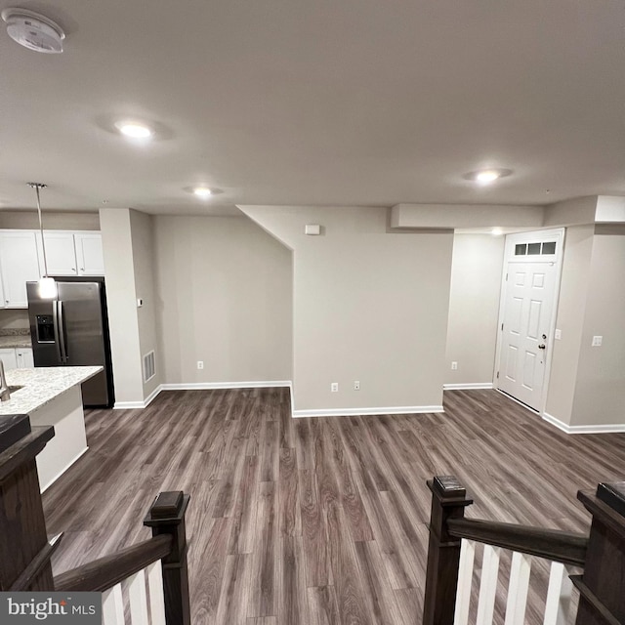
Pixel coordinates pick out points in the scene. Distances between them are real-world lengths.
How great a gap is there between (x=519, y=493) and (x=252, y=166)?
3415 millimetres

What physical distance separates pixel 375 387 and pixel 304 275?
1.73 m

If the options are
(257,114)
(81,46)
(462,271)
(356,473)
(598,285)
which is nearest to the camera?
(81,46)

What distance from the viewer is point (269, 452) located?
3.53m

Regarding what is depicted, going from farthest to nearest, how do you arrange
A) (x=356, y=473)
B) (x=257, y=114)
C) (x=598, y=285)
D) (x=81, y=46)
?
(x=598, y=285) > (x=356, y=473) > (x=257, y=114) > (x=81, y=46)

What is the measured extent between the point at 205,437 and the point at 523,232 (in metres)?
4.98

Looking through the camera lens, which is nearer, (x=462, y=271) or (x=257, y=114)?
(x=257, y=114)

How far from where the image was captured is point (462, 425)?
13.7ft

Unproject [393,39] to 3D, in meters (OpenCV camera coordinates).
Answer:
(0.24, -0.82, 1.02)

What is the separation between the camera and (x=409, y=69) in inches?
46.3

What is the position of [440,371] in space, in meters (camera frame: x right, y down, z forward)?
(1.69, 0.78, 4.45)

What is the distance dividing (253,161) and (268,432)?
297 cm

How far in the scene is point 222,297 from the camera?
5168mm

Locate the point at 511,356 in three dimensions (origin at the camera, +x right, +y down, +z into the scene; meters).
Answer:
(2.96, 0.66, 5.04)

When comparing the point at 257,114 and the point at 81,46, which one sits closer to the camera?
the point at 81,46

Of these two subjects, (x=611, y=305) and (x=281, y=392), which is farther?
(x=281, y=392)

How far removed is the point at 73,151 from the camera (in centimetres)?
205

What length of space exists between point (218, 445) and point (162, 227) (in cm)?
321

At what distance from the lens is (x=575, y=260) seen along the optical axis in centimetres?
395

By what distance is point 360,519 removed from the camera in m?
2.58

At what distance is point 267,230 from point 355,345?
1803 millimetres

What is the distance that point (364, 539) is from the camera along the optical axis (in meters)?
2.38

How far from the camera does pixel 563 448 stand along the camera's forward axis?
12.0ft
